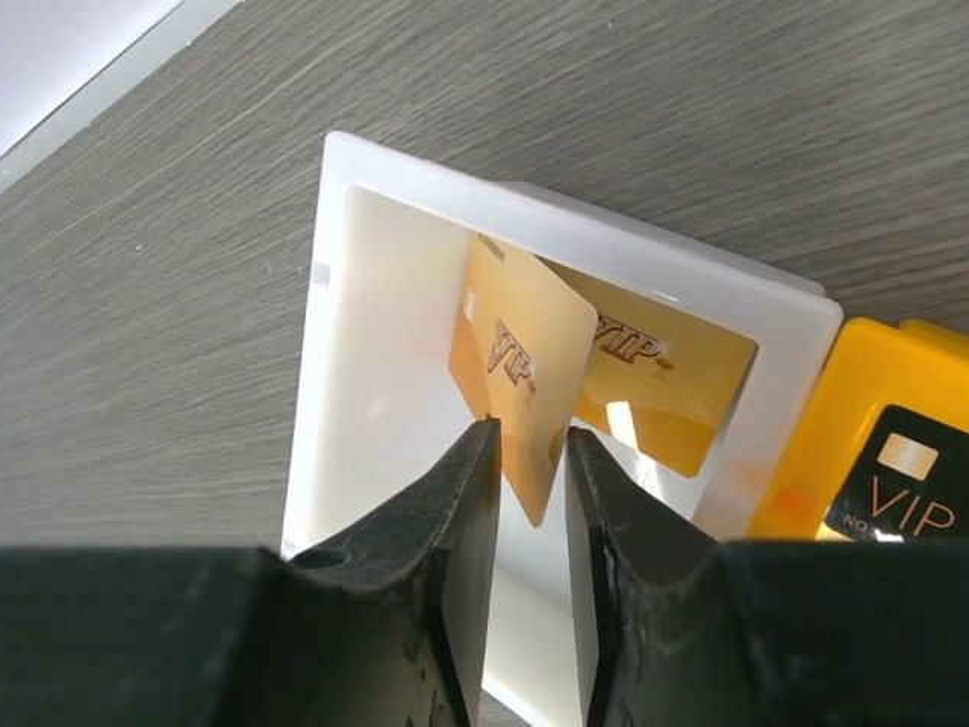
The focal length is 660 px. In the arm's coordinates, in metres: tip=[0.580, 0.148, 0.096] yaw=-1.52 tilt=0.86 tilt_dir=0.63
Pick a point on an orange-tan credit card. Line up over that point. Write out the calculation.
Orange-tan credit card: at (523, 364)
Spot straight below the gripper: (532, 437)
Offset right in the picture ≈ -0.007 m
Offset up in the picture ≈ 0.015 m
Picture right, in the arm's axes = (cos(yaw), sin(yaw)) = (cos(-1.52), sin(-1.52)) = (0.051, -0.999)
Picture up, in the arm's axes = (-sin(yaw), cos(yaw)) = (0.999, 0.051)
Move = offset right × picture right + offset up × picture up = -0.007 × (0.051, -0.999) + 0.015 × (0.999, 0.051) = (0.015, 0.008) m
Target = tip + move = (0.580, 0.148) + (0.015, 0.008) = (0.595, 0.156) m
Distance to move = √(0.015² + 0.008²) = 0.017 m
Lined up before the move (within 0.02 m)? 0.017 < 0.02, so yes
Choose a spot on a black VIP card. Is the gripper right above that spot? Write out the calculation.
Black VIP card: at (954, 483)
Spot straight below the gripper: (532, 437)
Offset right in the picture ≈ 0.085 m
Offset up in the picture ≈ -0.010 m
Picture right, in the arm's axes = (cos(yaw), sin(yaw)) = (cos(-1.52), sin(-1.52)) = (0.051, -0.999)
Picture up, in the arm's axes = (-sin(yaw), cos(yaw)) = (0.999, 0.051)
Move = offset right × picture right + offset up × picture up = 0.085 × (0.051, -0.999) + (-0.010) × (0.999, 0.051) = (-0.006, -0.085) m
Target = tip + move = (0.580, 0.148) + (-0.006, -0.085) = (0.574, 0.063) m
Distance to move = √((-0.006)² + (-0.085)²) = 0.085 m
Lined up (within 0.02 m)? 0.085 ≥ 0.02, so no
